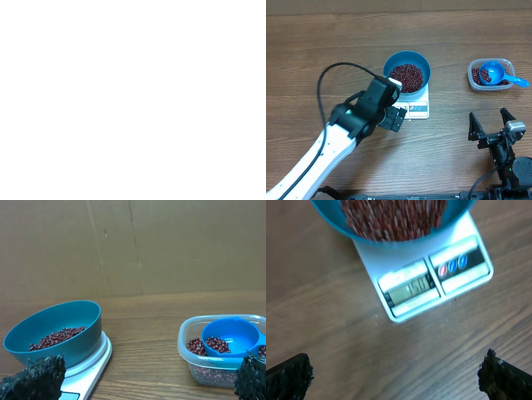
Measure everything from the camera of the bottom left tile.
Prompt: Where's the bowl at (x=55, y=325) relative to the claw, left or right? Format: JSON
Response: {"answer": "left"}

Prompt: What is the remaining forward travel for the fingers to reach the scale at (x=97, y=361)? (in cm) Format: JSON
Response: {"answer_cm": 19}

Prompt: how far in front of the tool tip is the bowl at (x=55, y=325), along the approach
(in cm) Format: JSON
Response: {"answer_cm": 27}

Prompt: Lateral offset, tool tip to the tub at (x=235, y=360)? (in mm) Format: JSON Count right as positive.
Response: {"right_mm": 107}

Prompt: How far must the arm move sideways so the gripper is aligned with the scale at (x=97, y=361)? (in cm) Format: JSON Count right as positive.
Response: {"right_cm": -11}

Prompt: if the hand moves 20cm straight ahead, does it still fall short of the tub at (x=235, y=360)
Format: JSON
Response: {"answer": false}

